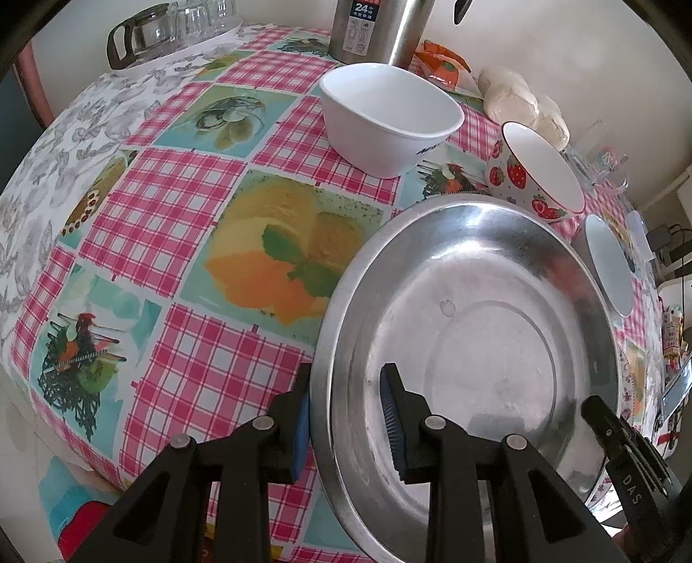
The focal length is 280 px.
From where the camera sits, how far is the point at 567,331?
158 millimetres

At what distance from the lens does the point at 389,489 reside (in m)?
0.10

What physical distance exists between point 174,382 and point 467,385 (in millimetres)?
176

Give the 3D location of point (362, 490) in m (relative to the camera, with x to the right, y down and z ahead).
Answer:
(0.008, 0.092, 0.096)

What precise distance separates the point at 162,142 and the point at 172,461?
0.28m

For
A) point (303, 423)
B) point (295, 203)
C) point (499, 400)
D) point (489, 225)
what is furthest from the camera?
point (295, 203)

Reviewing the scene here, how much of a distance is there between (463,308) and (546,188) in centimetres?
20.8

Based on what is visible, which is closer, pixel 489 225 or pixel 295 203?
pixel 489 225

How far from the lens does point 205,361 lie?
0.481 feet

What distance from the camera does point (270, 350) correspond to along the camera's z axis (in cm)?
15.7

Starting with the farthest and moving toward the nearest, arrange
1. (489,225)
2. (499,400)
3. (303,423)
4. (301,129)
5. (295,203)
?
(301,129), (295,203), (489,225), (499,400), (303,423)

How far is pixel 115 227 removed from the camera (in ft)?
0.54

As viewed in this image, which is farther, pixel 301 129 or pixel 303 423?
pixel 301 129

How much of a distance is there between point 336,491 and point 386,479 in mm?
42

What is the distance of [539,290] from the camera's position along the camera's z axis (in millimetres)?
166

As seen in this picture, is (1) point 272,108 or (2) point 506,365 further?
(1) point 272,108

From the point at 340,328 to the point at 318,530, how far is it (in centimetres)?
13.1

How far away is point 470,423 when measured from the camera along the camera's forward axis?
0.422 feet

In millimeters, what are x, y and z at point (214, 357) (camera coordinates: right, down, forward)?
(-80, 45, 148)

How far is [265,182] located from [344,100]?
0.346 ft

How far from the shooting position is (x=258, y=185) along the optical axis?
198mm

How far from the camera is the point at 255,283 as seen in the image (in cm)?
17.0

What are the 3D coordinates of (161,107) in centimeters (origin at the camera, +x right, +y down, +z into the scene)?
(-21.9, -21.4, 22.3)
